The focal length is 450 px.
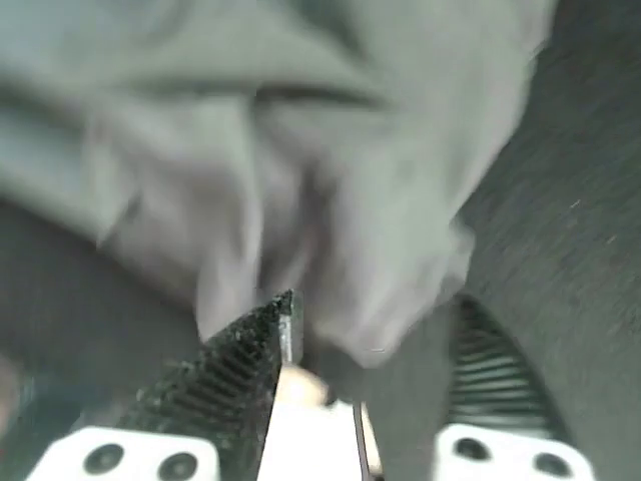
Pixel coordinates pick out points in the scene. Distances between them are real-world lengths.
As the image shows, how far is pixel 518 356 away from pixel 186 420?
0.228 feet

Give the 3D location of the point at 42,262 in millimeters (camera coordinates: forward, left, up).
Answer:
(212, 136, -10)

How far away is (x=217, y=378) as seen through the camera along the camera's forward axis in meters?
0.10

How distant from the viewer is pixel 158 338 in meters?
0.23

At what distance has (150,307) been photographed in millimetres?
222

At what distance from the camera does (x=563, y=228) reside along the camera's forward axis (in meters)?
0.19

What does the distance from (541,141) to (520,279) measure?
0.06 meters

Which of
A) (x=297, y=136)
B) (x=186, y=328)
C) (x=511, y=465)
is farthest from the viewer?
(x=186, y=328)

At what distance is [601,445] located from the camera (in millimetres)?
255

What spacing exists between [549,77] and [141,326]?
212 mm

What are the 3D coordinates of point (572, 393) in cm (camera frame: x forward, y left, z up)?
(23.7, -12.5, -8.0)

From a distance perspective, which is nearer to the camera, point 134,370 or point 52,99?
point 52,99

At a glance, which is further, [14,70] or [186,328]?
[186,328]

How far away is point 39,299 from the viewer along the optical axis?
222mm

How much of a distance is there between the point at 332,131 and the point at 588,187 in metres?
0.11

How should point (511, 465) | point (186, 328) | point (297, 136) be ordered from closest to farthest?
1. point (511, 465)
2. point (297, 136)
3. point (186, 328)

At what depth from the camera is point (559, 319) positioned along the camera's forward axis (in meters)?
0.21

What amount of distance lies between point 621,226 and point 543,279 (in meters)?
0.04

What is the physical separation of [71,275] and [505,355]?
0.653 feet

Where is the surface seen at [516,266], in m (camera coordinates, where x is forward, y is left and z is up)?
(0.203, -0.082, -0.011)

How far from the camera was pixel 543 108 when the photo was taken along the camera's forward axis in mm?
171

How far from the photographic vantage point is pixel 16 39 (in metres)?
0.16

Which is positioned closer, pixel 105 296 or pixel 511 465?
pixel 511 465
